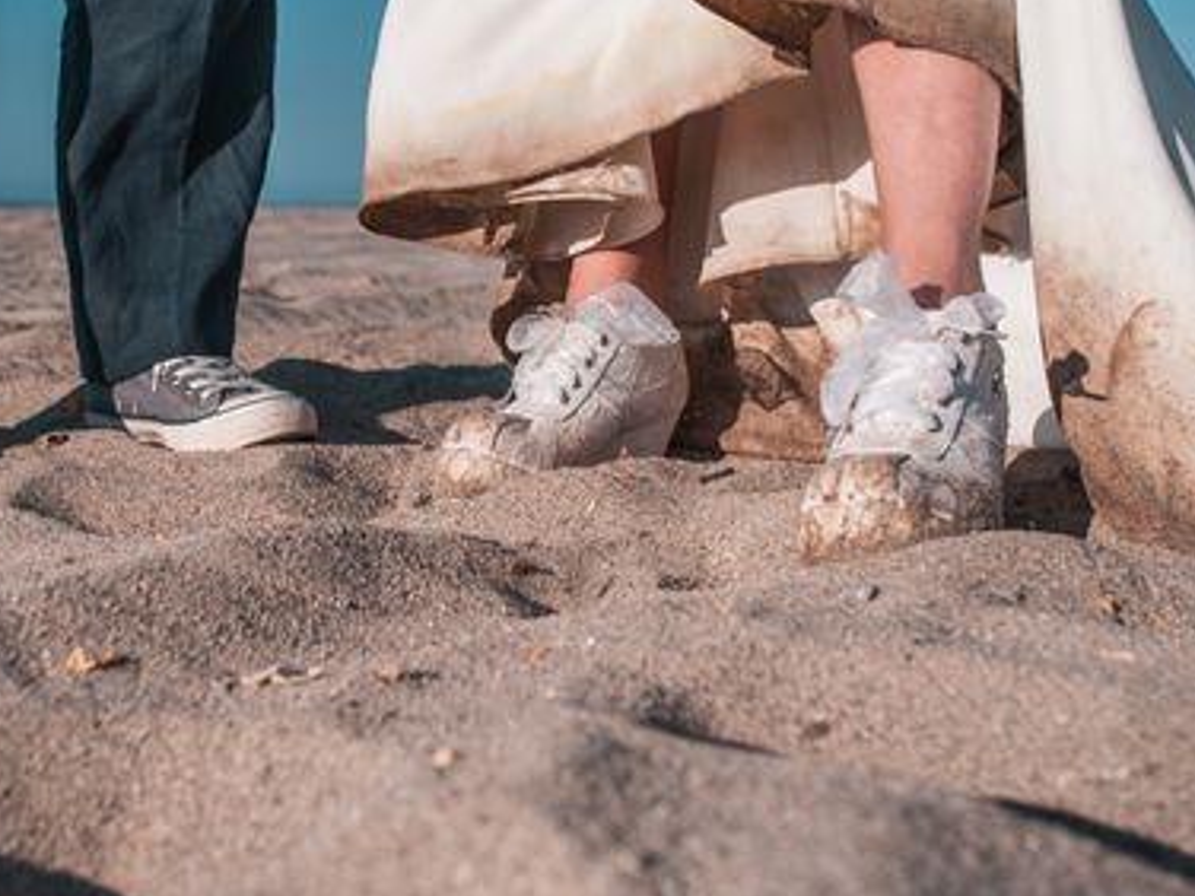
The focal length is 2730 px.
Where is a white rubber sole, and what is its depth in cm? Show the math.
Pixel: (233, 427)
Edge pixels: (131, 436), (316, 420)
Apparent size = √((316 − 131)² + (436 − 420)²) = 186 px
Real size ≈ 12.0 cm
Distance from the camera = focal length × real size / apparent size = 2730 × 12.0 / 186 = 176.1 cm
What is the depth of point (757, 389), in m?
1.785
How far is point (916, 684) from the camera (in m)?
1.134
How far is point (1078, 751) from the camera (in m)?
1.080
